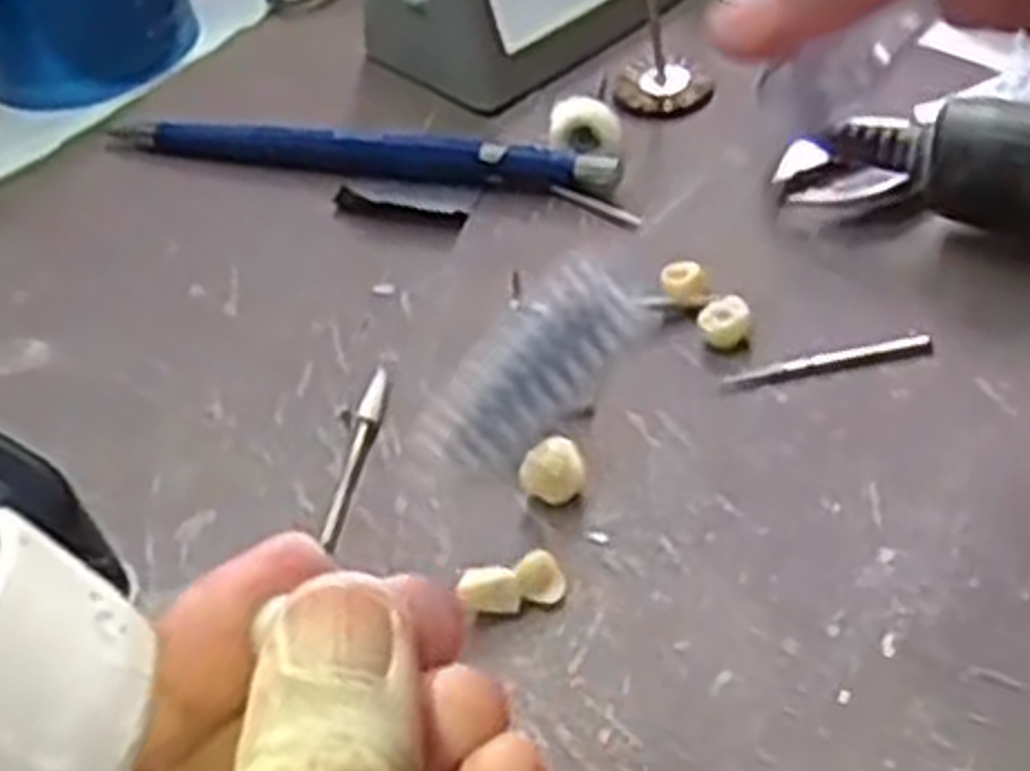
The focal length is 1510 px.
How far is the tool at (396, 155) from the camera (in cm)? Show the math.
Edge pixels: (109, 132), (621, 178)
Real size across the line of sight ≈ 12.3 cm
Apparent size = √((621 − 109)² + (178 − 132)²) = 514 px
Distance = focal length × real size ÷ apparent size = 1510 × 12.3 ÷ 514 = 36.1 cm
